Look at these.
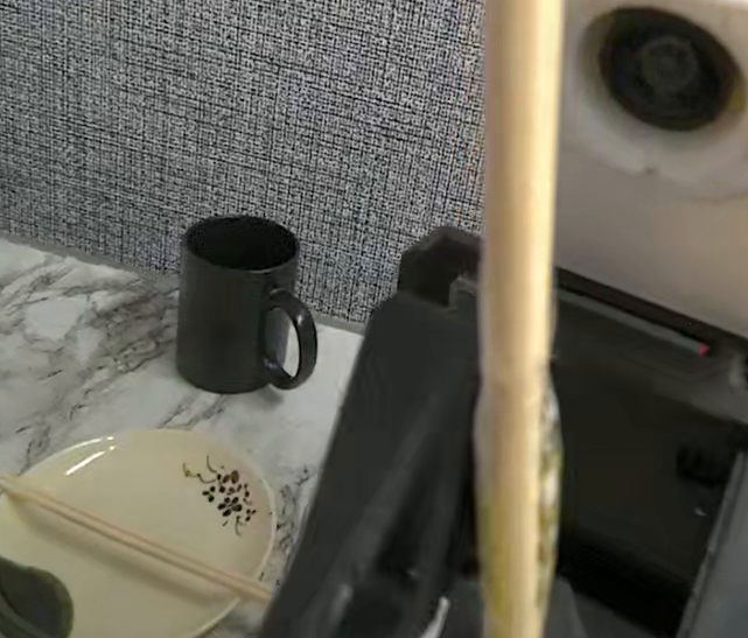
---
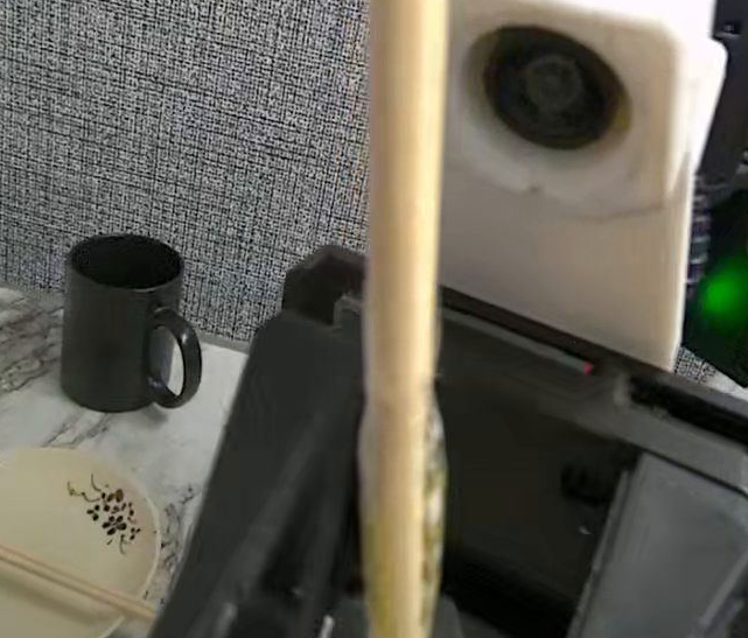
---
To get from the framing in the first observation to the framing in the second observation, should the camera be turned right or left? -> right
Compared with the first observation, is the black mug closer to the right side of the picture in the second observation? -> no
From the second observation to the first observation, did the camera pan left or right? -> left
